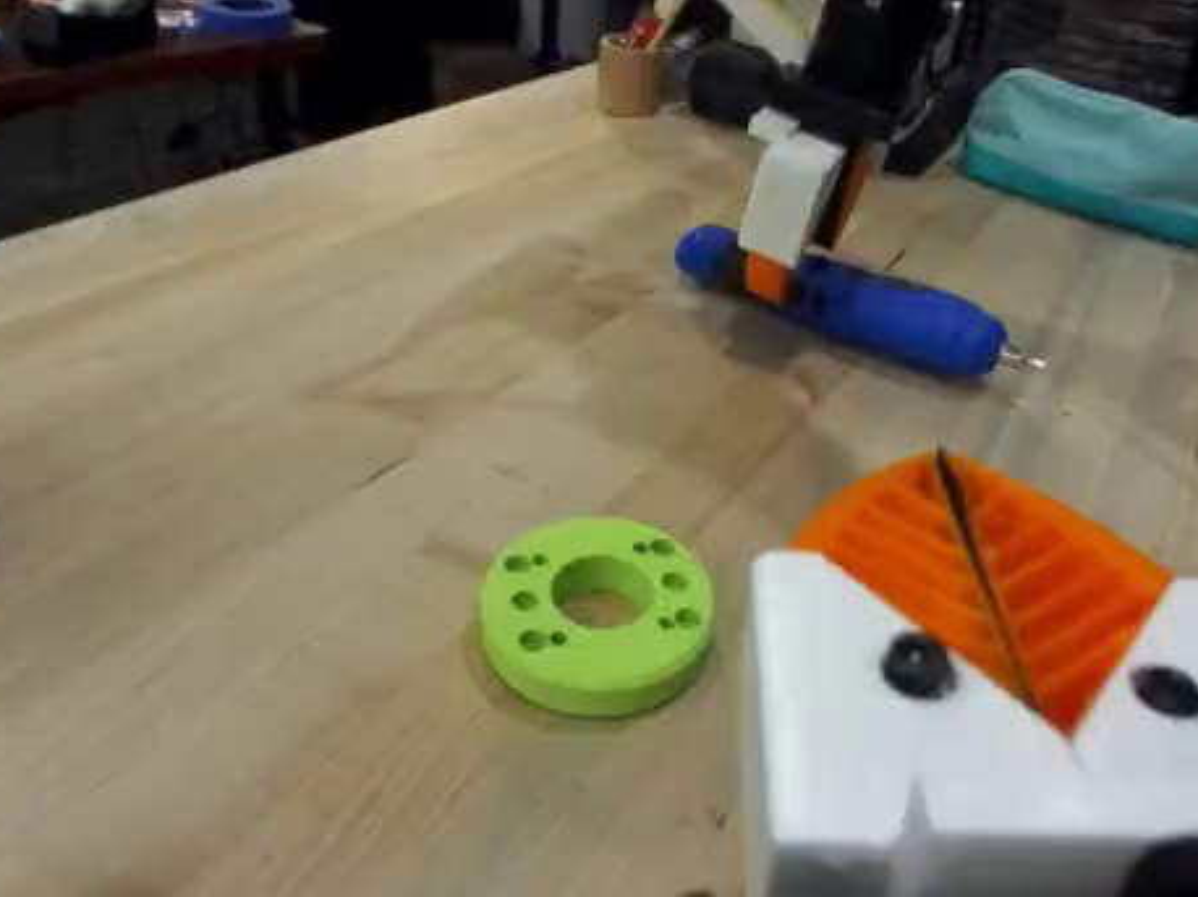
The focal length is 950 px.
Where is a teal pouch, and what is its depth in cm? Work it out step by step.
Position in the image: (1092, 152)
Edges: (1093, 219), (1129, 101)
Span in pixels = √((1129 − 1093)² + (219 − 101)²) = 123 px
Physical span ≈ 10.3 cm
Depth = focal length × physical span ÷ span in pixels = 950 × 10.3 ÷ 123 = 79.6 cm
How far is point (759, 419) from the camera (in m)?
0.498
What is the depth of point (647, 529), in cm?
38.6
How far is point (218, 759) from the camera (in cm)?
30.5
